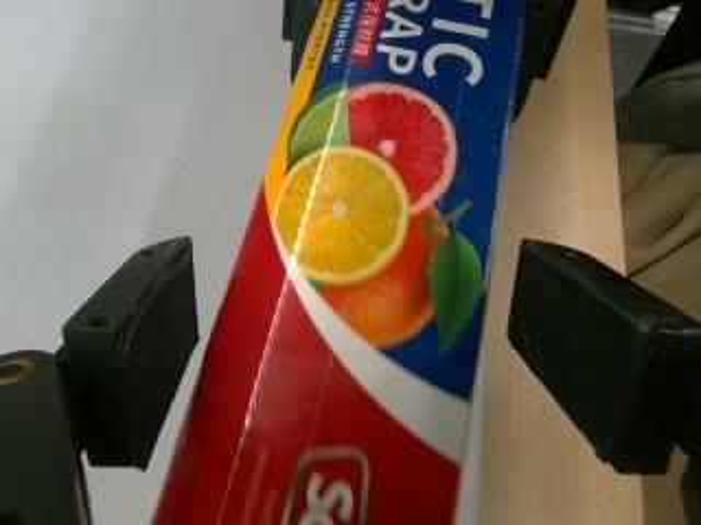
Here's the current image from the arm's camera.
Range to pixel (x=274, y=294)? It's 0.095 metres away.
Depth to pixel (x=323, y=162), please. That's 0.105 metres.
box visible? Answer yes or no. yes
